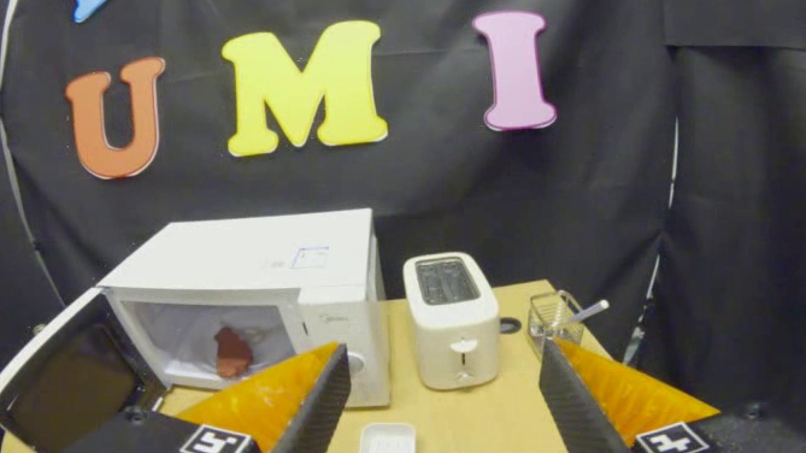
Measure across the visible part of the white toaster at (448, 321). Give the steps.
Physical size ~ 12.5 cm
Opposite edges: (412, 328), (498, 312)
Size in the image = sqrt((498 - 412)**2 + (328 - 312)**2) = 87 px
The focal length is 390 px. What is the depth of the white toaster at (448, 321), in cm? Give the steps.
Depth = focal length * physical size / size in the image = 390 * 12.5 / 87 = 56.0 cm
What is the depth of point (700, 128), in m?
0.810
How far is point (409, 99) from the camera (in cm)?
83.4
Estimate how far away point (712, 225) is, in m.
0.810
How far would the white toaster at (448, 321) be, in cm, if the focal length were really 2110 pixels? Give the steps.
Depth = focal length * physical size / size in the image = 2110 * 12.5 / 87 = 303.2 cm
